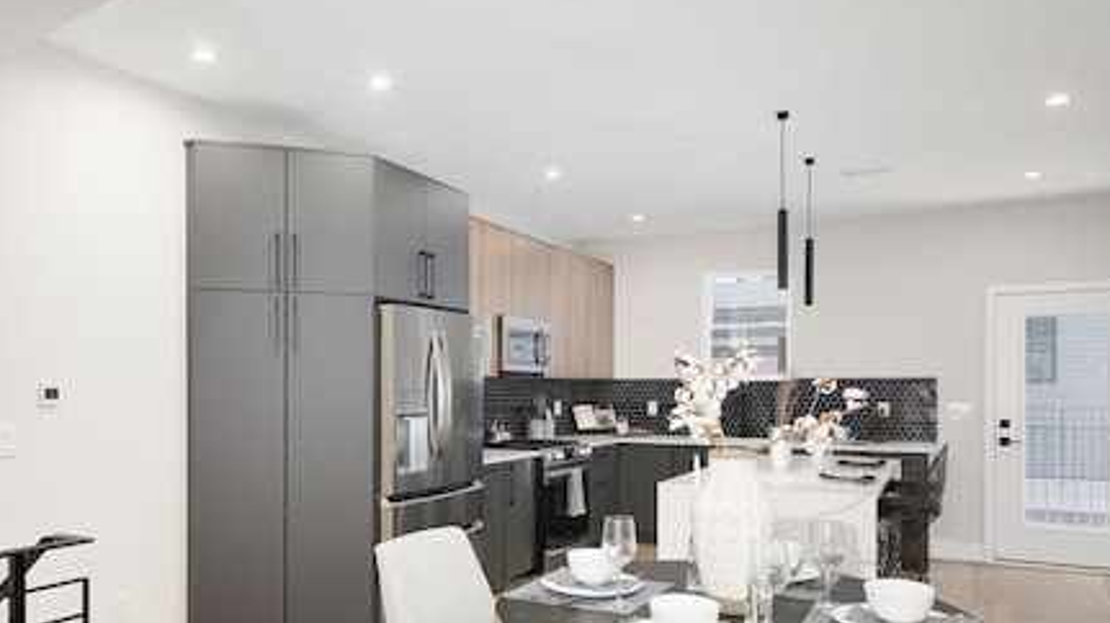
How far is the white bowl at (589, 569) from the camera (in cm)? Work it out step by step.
Edges: (567, 567), (618, 567)
True size ≈ 13.8 cm
Size in pixels = 618 − 567 = 51 px
Focal length ≈ 850 px
Depth = focal length × true size ÷ size in pixels = 850 × 13.8 ÷ 51 = 230.0 cm
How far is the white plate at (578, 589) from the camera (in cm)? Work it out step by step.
Edges: (540, 578), (641, 588)
True size ≈ 27.0 cm
Size in pixels = √((641 − 540)² + (588 − 578)²) = 101 px
Depth = focal length × true size ÷ size in pixels = 850 × 27.0 ÷ 101 = 227.2 cm
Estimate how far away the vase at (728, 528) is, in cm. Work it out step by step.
Edges: (732, 449), (732, 609)
True size ≈ 38.4 cm
Size in pixels = 609 − 449 = 160 px
Depth = focal length × true size ÷ size in pixels = 850 × 38.4 ÷ 160 = 204.0 cm
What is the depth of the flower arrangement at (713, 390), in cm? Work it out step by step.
Edges: (711, 360), (711, 444)
True size ≈ 21.0 cm
Size in pixels = 444 − 360 = 84 px
Depth = focal length × true size ÷ size in pixels = 850 × 21.0 ÷ 84 = 212.5 cm
